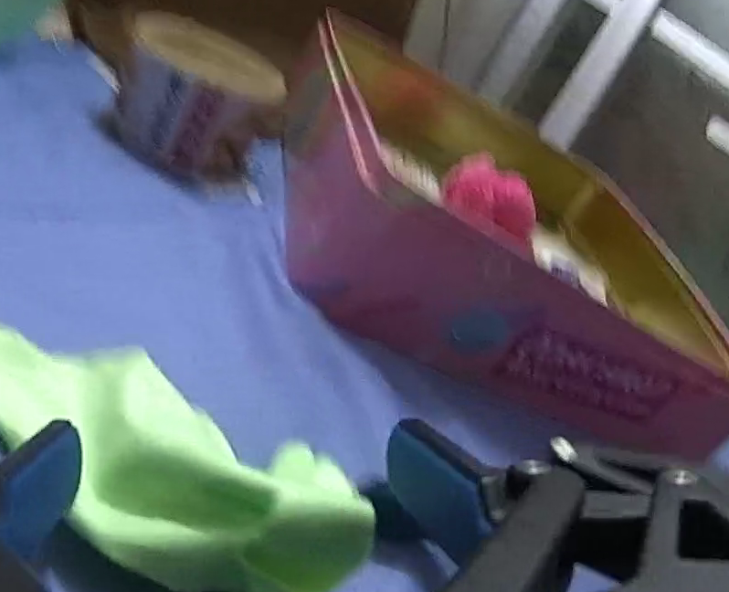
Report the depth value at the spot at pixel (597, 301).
Its depth is about 0.300 metres.
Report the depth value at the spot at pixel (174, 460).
Its depth is about 0.147 metres.
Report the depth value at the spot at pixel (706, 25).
Its depth is about 0.617 metres.
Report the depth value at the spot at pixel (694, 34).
Its depth is about 0.626 metres.
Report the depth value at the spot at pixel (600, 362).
Its depth is about 0.322 metres.
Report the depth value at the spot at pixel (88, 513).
Its depth is about 0.141 metres.
